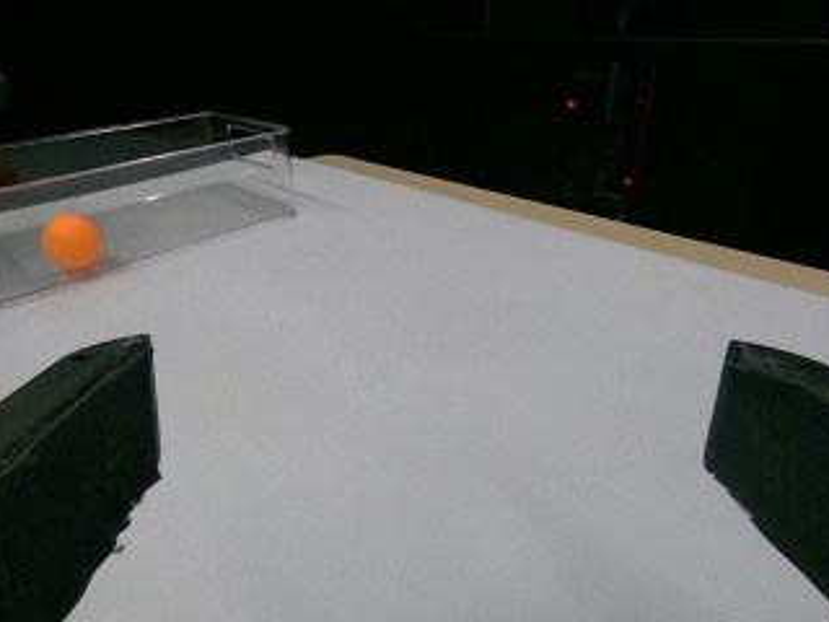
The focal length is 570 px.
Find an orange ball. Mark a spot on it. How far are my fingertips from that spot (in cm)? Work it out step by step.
Where the fingertips would meet: pixel (419, 343), depth ≈ 11.2 cm
Orange ball: pixel (71, 242), depth ≈ 40.0 cm
Forward = object depth - fingertip depth = 40.0 - 11.2 = 28.8 cm
Right of the fingertips ≈ -22.5 cm
Down from the fingertips ≈ -5.5 cm
Straight-line distance = √(forward² + right² + down²) = √(28.8² + (-22.5)² + (-5.5)²) = 37.0 cm
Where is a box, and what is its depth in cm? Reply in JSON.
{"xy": [71, 203], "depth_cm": 39.0}
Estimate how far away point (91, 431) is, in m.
0.07
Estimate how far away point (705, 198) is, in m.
1.44
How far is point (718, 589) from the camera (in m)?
0.18
